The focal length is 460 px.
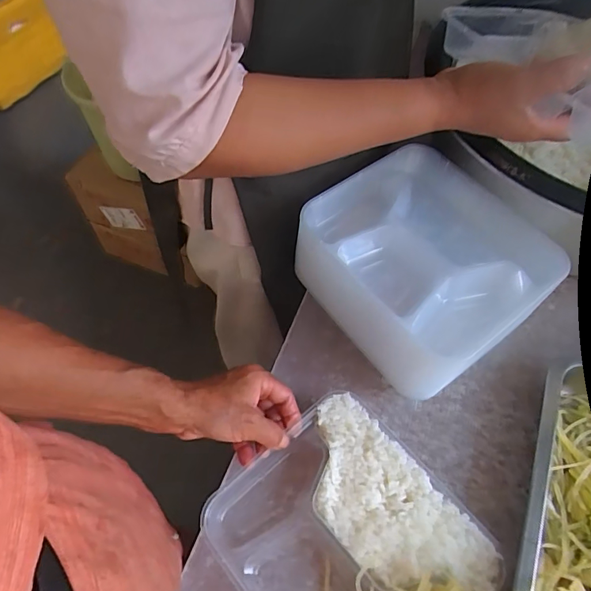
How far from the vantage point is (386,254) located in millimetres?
449

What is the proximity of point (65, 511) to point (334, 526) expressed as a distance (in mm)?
211

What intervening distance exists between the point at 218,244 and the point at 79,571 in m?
0.35

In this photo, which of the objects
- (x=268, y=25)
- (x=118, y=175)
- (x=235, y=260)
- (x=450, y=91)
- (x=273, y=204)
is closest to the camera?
(x=450, y=91)

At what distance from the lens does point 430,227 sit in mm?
467

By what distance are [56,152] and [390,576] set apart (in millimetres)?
1637

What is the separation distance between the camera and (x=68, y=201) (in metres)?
1.48

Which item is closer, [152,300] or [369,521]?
[369,521]

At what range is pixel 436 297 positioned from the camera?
0.41 meters

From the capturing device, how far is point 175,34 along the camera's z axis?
0.947 ft

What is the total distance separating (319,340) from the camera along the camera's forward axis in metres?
0.50

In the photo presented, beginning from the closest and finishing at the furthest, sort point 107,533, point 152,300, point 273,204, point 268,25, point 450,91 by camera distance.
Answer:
point 107,533 < point 450,91 < point 268,25 < point 273,204 < point 152,300

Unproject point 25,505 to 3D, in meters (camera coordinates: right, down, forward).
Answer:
(-0.121, 0.094, 0.205)

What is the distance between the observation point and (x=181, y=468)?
0.54 m

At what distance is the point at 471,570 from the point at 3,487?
13.84 inches

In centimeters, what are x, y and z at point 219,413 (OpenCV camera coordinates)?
(-6.1, 9.6, 37.0)

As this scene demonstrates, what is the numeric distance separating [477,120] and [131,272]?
1.30 meters

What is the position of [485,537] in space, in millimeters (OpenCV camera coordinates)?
(158, 202, 382)

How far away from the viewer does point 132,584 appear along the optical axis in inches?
11.50

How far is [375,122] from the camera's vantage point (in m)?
0.35

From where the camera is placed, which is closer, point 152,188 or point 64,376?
point 64,376

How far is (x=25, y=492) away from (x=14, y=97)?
6.224 ft

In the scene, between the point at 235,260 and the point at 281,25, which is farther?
the point at 235,260
